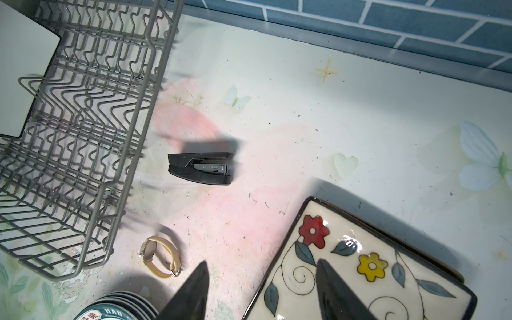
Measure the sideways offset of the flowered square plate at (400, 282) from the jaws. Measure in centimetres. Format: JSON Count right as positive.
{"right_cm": 17.3}
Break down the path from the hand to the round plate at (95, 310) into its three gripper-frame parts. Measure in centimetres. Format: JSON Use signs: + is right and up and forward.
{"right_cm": -25.3, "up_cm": -22.2, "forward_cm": 9.0}
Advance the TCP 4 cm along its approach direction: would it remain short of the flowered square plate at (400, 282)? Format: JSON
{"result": true}
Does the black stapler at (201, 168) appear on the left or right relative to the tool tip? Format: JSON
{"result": "left"}
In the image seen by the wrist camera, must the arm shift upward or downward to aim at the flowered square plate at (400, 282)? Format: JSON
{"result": "down"}
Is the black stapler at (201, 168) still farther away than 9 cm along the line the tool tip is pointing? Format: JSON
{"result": true}
